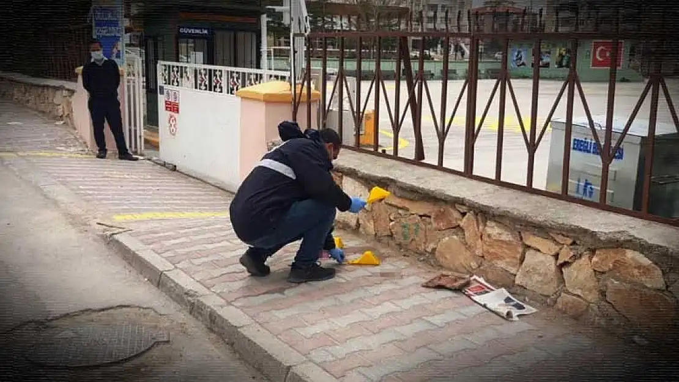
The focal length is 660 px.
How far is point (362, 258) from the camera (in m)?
5.160
